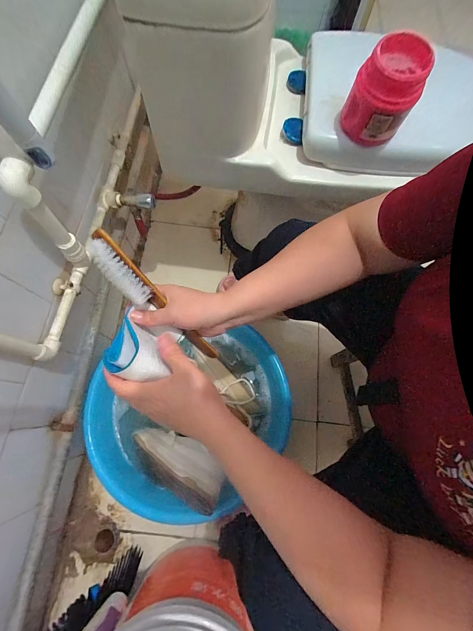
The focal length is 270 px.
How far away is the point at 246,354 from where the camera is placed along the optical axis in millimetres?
706

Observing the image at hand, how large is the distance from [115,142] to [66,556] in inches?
40.11

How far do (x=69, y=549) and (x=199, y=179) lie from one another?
899mm

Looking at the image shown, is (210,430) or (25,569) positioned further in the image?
(25,569)

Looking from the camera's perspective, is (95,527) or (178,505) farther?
(95,527)

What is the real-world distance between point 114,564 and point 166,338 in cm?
67.7

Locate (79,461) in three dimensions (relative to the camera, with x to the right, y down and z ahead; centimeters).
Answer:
(-40.0, 37.2, 68.2)

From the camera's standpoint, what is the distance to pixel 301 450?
705 mm

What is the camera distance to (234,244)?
91.8 centimetres

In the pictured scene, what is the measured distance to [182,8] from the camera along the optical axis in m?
0.30

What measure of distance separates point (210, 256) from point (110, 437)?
0.73 m

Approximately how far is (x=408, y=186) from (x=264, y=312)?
21.5 centimetres

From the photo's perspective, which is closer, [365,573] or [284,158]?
[365,573]

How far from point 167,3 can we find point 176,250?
75.8 centimetres

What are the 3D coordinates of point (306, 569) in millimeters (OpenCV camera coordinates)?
(61, 220, 231)

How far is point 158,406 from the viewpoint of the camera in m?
0.28

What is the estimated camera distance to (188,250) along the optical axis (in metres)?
1.05

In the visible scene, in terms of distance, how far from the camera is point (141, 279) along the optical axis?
310mm

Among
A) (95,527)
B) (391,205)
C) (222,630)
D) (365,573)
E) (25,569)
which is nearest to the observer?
(365,573)

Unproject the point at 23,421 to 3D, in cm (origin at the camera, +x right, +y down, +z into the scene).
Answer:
(-36.8, 18.3, 46.2)

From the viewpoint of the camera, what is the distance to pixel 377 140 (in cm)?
45.5

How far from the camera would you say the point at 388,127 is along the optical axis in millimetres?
426

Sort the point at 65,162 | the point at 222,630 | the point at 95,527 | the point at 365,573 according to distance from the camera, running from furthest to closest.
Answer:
the point at 95,527, the point at 65,162, the point at 222,630, the point at 365,573
